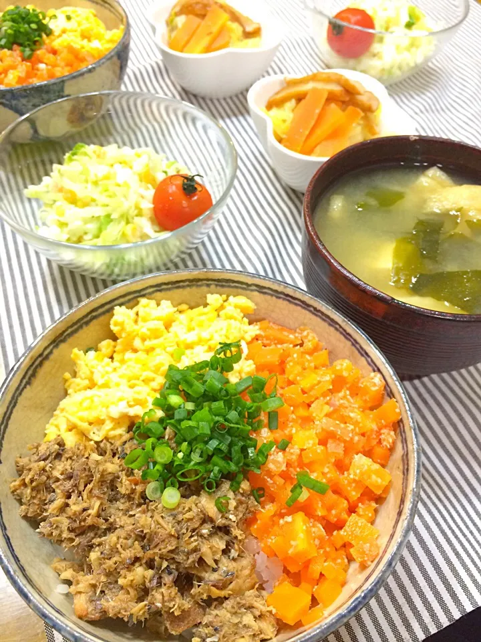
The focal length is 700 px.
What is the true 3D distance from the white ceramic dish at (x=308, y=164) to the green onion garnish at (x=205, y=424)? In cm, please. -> about 16 centimetres
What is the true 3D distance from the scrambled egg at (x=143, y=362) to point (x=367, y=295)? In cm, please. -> about 9 centimetres
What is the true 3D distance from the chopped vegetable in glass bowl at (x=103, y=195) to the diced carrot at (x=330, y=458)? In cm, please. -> about 17 centimetres
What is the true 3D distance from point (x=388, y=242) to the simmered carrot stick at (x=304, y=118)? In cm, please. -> about 9 centimetres
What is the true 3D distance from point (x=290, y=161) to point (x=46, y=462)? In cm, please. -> about 19 centimetres
